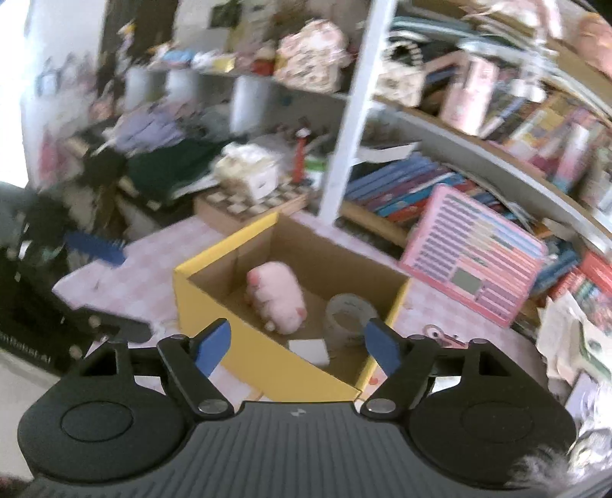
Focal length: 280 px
farther target (the surface at (x=300, y=33), the surface at (x=309, y=143)):
surface at (x=309, y=143)
the surface at (x=423, y=434) depth (from camera) (cm):
4.4
lens-to-surface at (x=326, y=160) distance (cm):
77.5
excess range of the surface at (x=511, y=80) relative to the surface at (x=344, y=396) (cm):
15.7
distance camera to the surface at (x=500, y=276) (cm):
52.3
